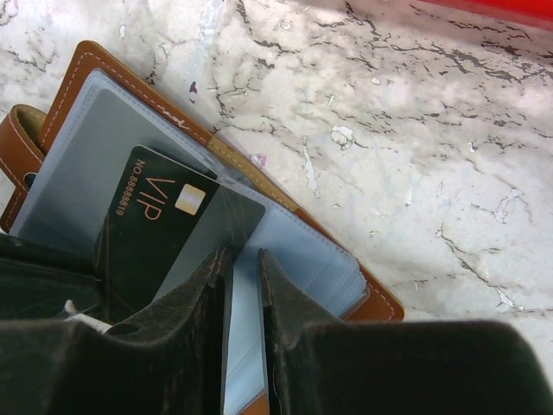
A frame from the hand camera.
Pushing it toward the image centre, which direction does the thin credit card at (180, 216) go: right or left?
Right.
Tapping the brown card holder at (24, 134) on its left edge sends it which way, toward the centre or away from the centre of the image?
Toward the centre.
